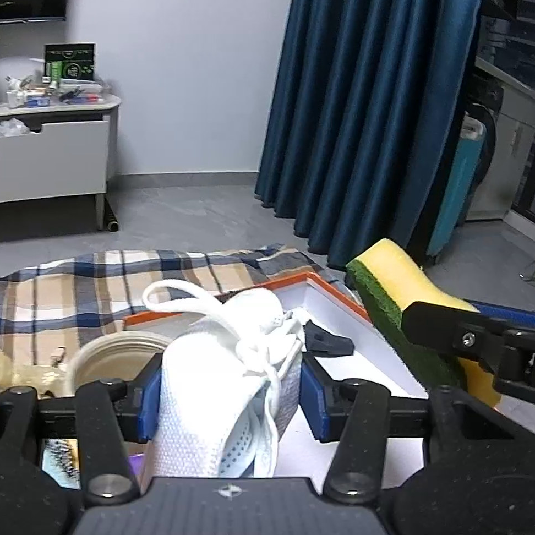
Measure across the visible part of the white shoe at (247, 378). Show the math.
Actual size ≈ 4.3 cm
Opposite edges: (162, 377), (299, 380)
Apparent size = √((299 − 162)² + (380 − 377)²) = 137 px
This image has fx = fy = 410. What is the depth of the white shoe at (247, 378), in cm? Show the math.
Distance = focal length × actual size ÷ apparent size = 410 × 4.3 ÷ 137 = 12.9 cm
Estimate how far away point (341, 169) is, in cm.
130.9
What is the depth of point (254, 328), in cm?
12.9
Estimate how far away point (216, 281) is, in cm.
52.3
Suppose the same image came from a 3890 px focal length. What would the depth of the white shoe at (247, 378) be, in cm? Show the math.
Distance = focal length × actual size ÷ apparent size = 3890 × 4.3 ÷ 137 = 122.1 cm
